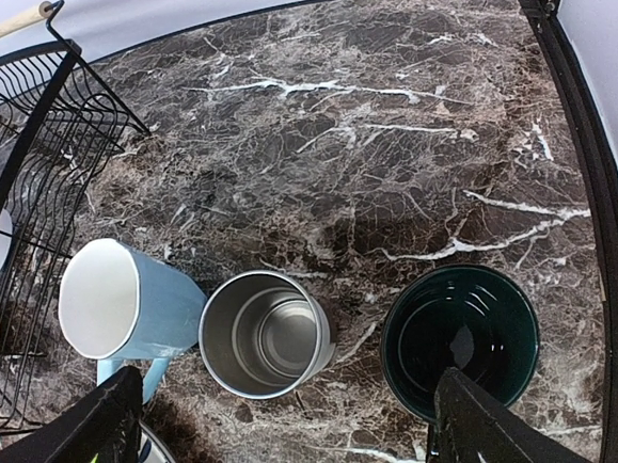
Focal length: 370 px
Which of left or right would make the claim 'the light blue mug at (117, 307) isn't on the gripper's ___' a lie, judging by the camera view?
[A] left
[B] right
A
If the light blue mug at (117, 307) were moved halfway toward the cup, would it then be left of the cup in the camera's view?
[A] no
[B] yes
B
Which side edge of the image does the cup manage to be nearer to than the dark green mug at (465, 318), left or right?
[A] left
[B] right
A
